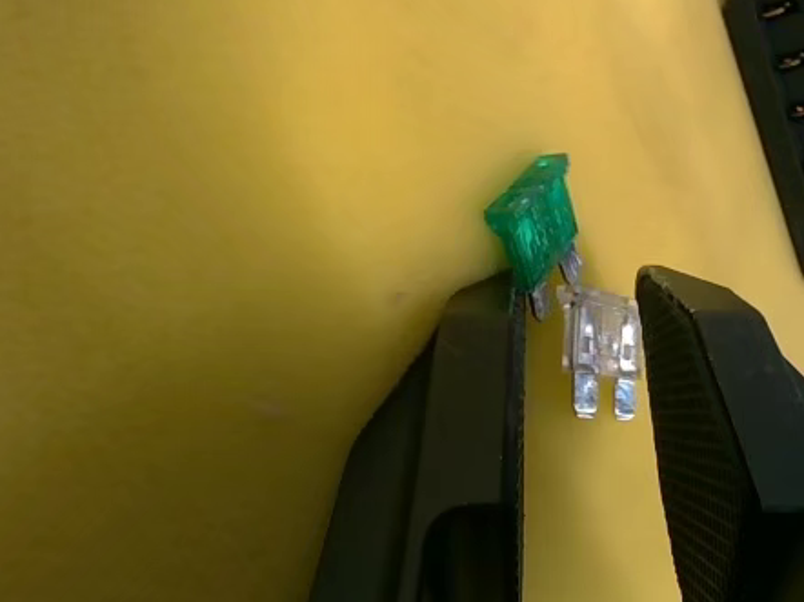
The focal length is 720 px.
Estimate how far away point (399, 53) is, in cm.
8.9
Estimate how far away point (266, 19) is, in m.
0.074
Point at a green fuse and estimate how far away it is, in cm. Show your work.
Pixel: (535, 213)
Edges: (524, 169), (543, 317)
Size in the image = √((543 − 524)² + (317 − 169)²) = 149 px
Real size ≈ 2.1 cm
Distance = focal length × real size / size in the image = 720 × 2.1 / 149 = 10.1 cm
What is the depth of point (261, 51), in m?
0.073
